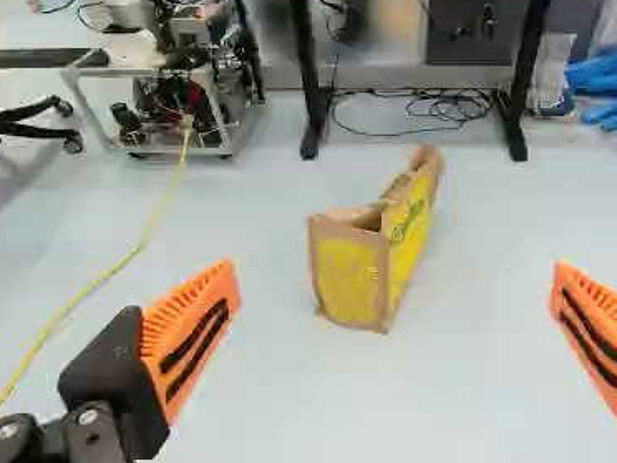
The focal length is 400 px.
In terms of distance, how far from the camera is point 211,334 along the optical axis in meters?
0.17

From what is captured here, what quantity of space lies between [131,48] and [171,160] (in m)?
0.46

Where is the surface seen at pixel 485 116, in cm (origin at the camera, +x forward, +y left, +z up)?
(171.3, -82.0, 53.7)

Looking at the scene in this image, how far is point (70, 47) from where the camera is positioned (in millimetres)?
2723

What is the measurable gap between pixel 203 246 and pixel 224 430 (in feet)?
1.93

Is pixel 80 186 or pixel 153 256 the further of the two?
pixel 80 186

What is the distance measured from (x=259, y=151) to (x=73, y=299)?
80.0cm

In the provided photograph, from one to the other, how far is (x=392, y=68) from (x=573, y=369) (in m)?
1.55

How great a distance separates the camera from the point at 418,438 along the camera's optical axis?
90.6cm

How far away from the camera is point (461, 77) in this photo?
6.074ft

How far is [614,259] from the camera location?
1098mm

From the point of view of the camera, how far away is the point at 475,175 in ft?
4.75

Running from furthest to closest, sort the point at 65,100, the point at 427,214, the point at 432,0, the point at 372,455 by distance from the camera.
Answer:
the point at 65,100 → the point at 432,0 → the point at 427,214 → the point at 372,455

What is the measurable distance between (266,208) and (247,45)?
75.9 cm

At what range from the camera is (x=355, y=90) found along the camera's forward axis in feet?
6.61

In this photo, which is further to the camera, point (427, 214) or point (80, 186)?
point (80, 186)

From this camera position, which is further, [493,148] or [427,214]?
[493,148]

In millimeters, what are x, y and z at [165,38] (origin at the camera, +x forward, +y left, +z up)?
(1427, 481, 661)

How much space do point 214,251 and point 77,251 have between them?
17.55 inches

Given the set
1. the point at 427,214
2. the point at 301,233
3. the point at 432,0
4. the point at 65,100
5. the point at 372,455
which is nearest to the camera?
the point at 372,455

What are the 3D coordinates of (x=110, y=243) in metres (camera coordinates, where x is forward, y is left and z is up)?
(1.479, 0.631, -0.028)

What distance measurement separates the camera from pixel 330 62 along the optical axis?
1.94 meters

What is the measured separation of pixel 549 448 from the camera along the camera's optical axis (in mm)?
832
